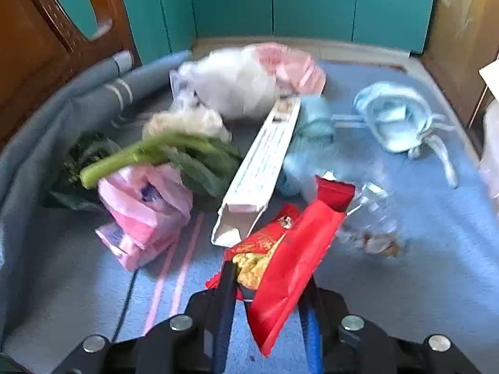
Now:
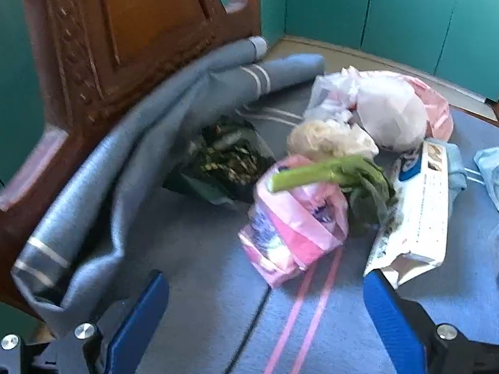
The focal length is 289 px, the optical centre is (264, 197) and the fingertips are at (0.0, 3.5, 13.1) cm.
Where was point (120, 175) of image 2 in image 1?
[2, 203]
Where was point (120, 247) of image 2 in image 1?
[2, 257]
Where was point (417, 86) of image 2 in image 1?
[270, 52]
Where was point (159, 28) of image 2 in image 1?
[23, 75]
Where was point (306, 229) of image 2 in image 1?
[132, 211]
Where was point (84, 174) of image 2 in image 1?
out of view
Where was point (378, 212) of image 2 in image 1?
[201, 179]
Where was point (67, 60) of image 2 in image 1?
out of view
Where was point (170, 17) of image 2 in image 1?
[32, 62]
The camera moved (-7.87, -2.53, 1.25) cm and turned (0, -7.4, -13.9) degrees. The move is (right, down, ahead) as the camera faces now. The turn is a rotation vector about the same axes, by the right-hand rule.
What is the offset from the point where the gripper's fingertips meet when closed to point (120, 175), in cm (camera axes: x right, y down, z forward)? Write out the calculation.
In image 1: (2, 203)
Lens distortion: too large to triangulate
Depth ≈ 15.1 cm
Right of the camera ≈ -8.2 cm
Down from the camera ≈ -1.3 cm
From the fingertips = (right, down, depth) − fingertips = (-8.2, -1.3, 15.1) − (0.0, 3.5, 13.1) = (-8.2, -4.8, 2.0) cm
Would the fingertips close on that exact spot? no
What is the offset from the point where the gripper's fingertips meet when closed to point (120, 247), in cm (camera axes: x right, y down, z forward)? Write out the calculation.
In image 1: (2, 257)
Lens distortion: too large to triangulate
Depth ≈ 12.7 cm
Right of the camera ≈ -7.1 cm
Down from the camera ≈ 2.4 cm
From the fingertips = (right, down, depth) − fingertips = (-7.1, 2.4, 12.7) − (0.0, 3.5, 13.1) = (-7.1, -1.1, -0.4) cm
Would the fingertips close on that exact spot? no
